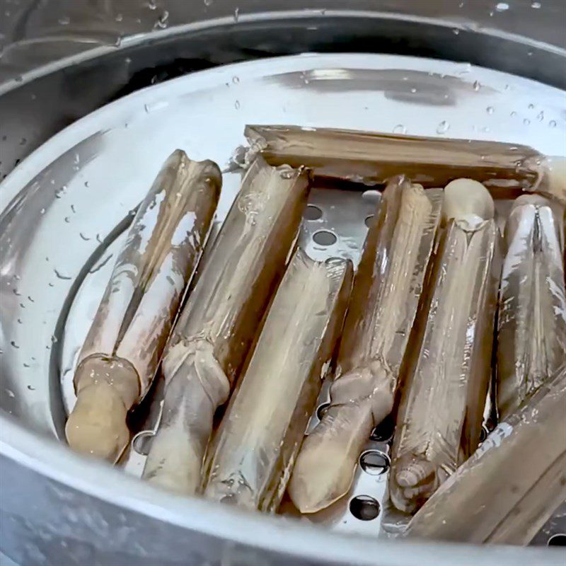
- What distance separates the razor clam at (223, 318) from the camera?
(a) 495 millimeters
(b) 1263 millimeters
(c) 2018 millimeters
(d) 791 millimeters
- (a) 495 millimeters
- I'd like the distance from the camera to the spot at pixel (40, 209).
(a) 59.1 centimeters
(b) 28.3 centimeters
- (a) 59.1 centimeters
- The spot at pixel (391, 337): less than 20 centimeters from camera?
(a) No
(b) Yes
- (a) No
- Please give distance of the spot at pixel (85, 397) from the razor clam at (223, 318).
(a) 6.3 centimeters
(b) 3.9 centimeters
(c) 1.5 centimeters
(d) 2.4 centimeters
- (a) 6.3 centimeters
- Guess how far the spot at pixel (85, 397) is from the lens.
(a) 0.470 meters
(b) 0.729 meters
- (a) 0.470 meters
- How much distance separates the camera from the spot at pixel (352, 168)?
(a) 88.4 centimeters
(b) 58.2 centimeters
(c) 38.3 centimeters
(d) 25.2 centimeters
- (b) 58.2 centimeters
